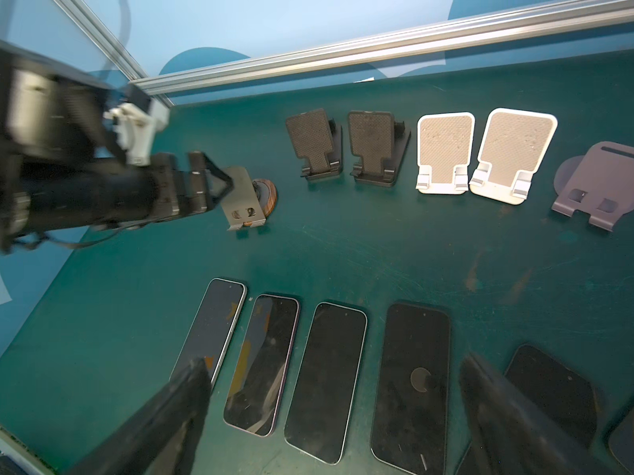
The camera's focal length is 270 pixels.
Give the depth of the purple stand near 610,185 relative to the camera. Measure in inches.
10.9
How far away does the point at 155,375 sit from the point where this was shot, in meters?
0.406
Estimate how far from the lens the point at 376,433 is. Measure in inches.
11.2
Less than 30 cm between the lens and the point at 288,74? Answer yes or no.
no
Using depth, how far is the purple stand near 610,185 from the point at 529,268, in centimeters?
11.6
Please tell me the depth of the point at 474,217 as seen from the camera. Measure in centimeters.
35.3
